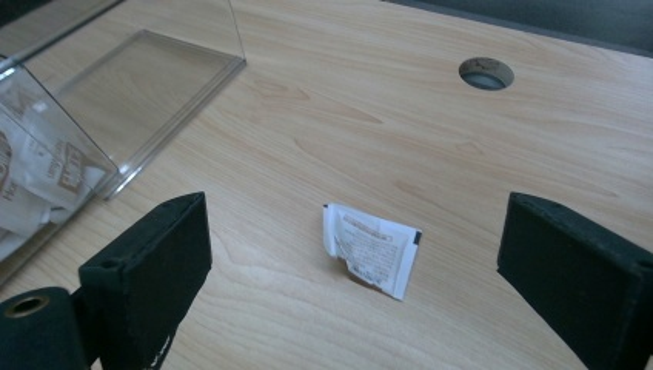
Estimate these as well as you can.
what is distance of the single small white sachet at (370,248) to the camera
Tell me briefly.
Roughly 21.4 centimeters.
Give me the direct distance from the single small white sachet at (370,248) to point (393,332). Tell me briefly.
About 5.0 centimeters, straight-line.
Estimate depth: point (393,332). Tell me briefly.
About 19.2 centimeters.
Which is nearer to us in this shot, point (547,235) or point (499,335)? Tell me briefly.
point (547,235)
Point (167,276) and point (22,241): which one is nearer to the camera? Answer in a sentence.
Point (167,276) is closer.
